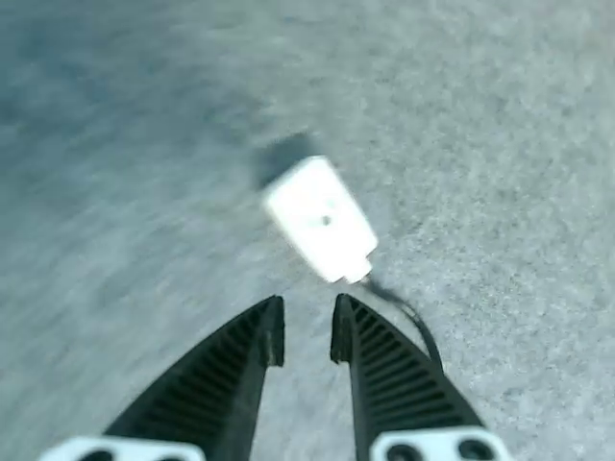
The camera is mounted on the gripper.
How far from the camera would you say pixel column 34, row 68 is?
A: 17.9 centimetres
B: 10.2 centimetres
A
how far away is pixel column 190, row 86 from the camera in this shot
A: 19.8 centimetres
B: 38.5 centimetres
C: 10.2 centimetres
D: 5.2 centimetres
A
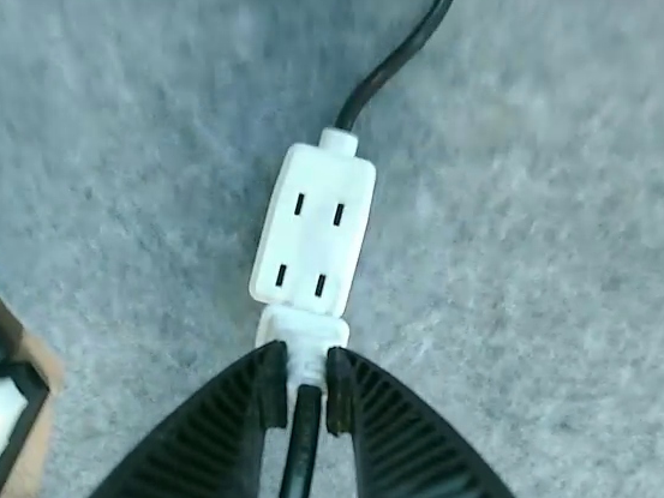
How far from the camera would you say the white outlet socket near column 312, row 231 is?
A: 28.4 centimetres
B: 89.8 centimetres
C: 16.0 centimetres
D: 50.5 centimetres
C
how far away is pixel column 143, row 138 from the camera in this shot
A: 8.9 centimetres
B: 18.1 centimetres
C: 6.2 centimetres
D: 12.7 centimetres
B
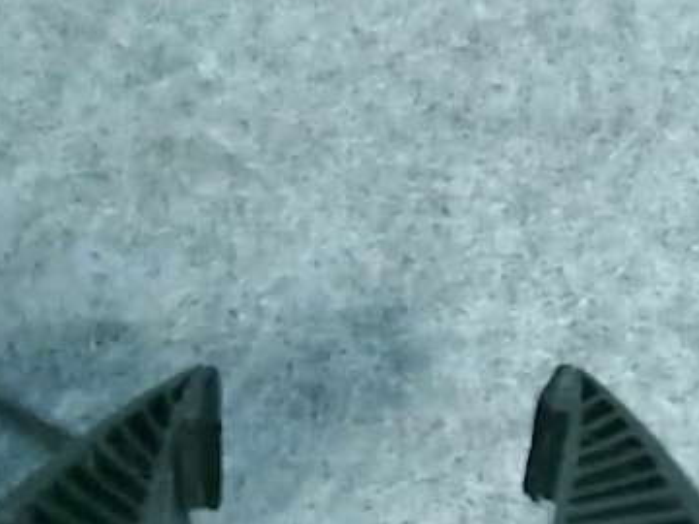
How far from the camera would you say pixel column 138, row 74 is?
A: 14.9 centimetres
B: 9.0 centimetres
A
how far away is pixel column 286, row 80 from the camera in this shot
A: 2.4 centimetres
B: 15.5 centimetres
C: 4.5 centimetres
D: 8.3 centimetres
B
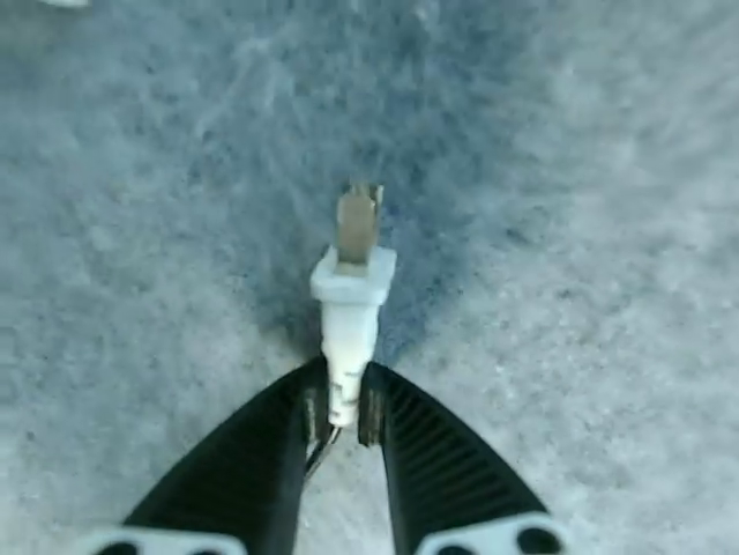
How far from the camera would you say the small white two-prong plug near column 350, row 303 is?
A: 5.5 centimetres
B: 10.7 centimetres
B
how far away is pixel column 331, row 128 from the camera in this shot
A: 17.7 centimetres
B: 11.2 centimetres
B
